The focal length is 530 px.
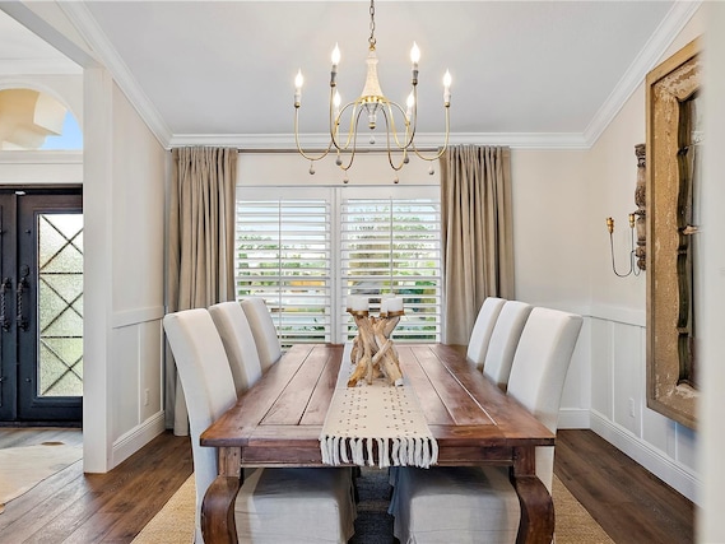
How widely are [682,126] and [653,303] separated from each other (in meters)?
0.97

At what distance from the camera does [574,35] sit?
10.4ft

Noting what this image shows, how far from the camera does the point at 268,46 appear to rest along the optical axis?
3308 millimetres

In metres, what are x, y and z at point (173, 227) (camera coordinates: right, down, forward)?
(-1.54, -0.36, 4.27)

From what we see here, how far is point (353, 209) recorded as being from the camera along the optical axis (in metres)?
4.38

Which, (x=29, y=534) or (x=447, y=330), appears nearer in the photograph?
(x=29, y=534)

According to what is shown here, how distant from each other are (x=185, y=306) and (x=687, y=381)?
342cm

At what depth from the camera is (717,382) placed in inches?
14.8

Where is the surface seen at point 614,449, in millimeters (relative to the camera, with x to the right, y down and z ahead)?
(1788, 1256, 3744)

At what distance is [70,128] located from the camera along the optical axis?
13.9ft

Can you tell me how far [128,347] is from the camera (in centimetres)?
363

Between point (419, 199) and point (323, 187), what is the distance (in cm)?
81

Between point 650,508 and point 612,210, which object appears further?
point 612,210

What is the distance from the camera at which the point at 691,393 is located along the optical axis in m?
2.65

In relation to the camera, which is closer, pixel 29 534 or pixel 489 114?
pixel 29 534

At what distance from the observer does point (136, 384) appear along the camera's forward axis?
3.78 m

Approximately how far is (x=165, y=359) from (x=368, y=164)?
231cm

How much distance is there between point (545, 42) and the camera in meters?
3.26

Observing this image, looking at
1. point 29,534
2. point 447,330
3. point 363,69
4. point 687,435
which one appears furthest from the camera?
point 447,330

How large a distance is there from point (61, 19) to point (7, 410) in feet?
10.3

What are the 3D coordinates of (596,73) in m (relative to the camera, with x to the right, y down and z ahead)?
(1.57, -1.33, 3.53)

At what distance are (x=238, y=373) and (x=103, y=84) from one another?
7.04ft

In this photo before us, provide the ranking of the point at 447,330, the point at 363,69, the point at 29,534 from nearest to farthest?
the point at 29,534 < the point at 363,69 < the point at 447,330
